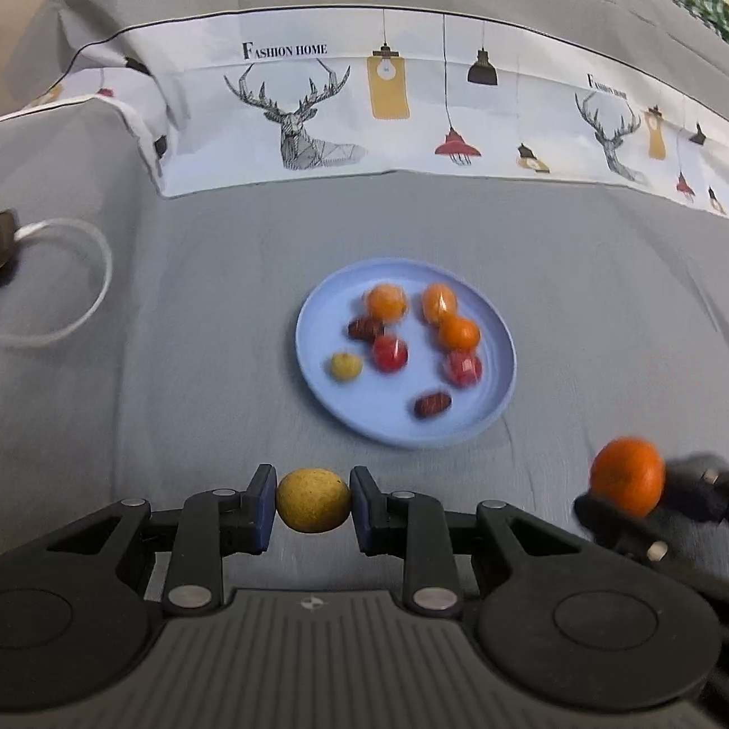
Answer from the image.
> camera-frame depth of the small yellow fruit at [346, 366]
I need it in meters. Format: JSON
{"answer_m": 0.345}
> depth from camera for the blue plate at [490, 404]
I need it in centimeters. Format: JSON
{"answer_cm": 33.1}
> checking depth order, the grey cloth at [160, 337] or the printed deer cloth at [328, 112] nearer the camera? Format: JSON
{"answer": "grey cloth"}
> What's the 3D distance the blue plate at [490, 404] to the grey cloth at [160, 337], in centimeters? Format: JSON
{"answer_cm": 30.8}
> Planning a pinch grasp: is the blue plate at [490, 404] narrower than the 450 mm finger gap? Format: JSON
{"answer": true}
